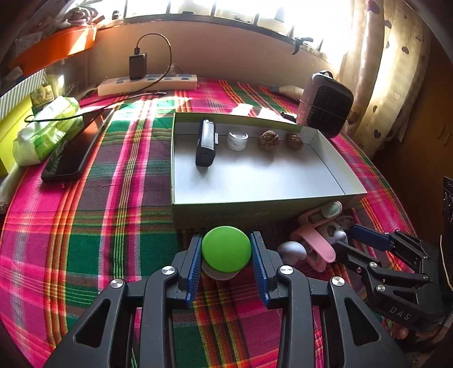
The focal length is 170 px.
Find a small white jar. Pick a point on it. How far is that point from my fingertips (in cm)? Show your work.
Where the fingertips would meet: at (226, 237), depth ~ 13.1 cm
Small white jar: at (237, 139), depth ~ 21.3 cm
Ahead = object depth - fingertip depth = 21.3 - 13.1 = 8.2 cm
Right of the fingertips ~ 1.4 cm
Down from the fingertips ~ -10.1 cm
Distance = sqrt(ahead**2 + right**2 + down**2) = sqrt(8.2**2 + 1.4**2 + (-10.1)**2) = 13.1 cm
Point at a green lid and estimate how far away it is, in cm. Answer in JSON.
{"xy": [226, 249], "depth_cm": 9.9}
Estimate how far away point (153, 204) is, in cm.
15.1
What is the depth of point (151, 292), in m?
0.061
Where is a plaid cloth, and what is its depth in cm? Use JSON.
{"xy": [84, 240], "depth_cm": 11.1}
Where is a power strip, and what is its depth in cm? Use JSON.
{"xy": [147, 83], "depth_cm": 31.2}
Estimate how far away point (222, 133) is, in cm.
23.6
